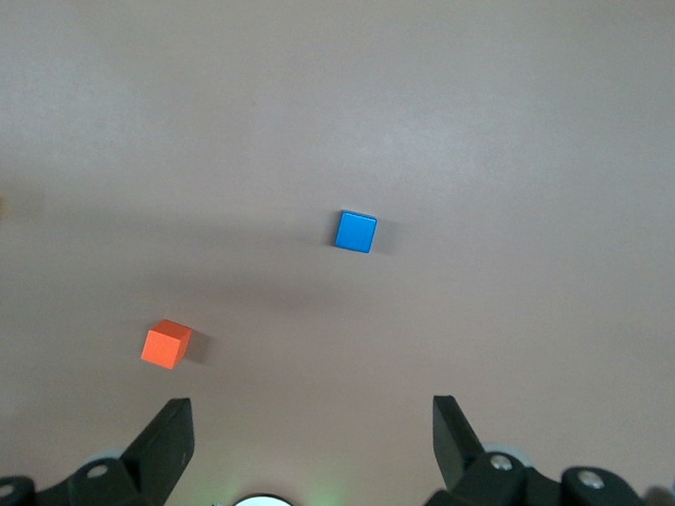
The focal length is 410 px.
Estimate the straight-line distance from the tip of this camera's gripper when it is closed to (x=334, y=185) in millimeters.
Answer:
473

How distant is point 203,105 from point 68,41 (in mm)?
209

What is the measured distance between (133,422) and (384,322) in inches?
18.04

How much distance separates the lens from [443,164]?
59.9 centimetres

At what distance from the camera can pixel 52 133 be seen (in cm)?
60.0

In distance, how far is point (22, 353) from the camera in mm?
667

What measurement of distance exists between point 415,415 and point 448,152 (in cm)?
42.5

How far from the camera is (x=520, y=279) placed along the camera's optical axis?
628 millimetres

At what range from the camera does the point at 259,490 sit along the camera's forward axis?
0.705 m

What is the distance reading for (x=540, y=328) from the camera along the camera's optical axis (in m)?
0.641

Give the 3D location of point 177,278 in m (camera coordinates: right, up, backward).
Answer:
(-0.254, -0.038, -0.638)

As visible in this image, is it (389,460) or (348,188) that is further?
(389,460)

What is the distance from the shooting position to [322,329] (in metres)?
0.648

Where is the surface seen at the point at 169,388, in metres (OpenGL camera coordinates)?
(-0.283, -0.222, -0.673)

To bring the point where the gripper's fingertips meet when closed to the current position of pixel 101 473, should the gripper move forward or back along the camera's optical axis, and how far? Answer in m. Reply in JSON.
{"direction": "back", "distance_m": 0.063}

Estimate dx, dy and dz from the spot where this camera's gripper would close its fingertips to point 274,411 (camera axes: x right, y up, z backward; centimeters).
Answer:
(-9.8, -20.1, -51.3)

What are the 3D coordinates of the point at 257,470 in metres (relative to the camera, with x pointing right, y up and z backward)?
(-0.142, -0.372, -0.698)

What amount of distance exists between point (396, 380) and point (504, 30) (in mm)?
544

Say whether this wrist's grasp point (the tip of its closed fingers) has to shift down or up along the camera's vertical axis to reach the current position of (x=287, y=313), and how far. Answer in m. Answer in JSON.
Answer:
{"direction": "down", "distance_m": 0.033}

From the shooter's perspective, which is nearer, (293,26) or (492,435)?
(293,26)

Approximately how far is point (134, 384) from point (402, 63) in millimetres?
656

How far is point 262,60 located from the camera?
57.6 centimetres

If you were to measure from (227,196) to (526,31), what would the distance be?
0.487 m

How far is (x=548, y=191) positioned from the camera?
60.3cm
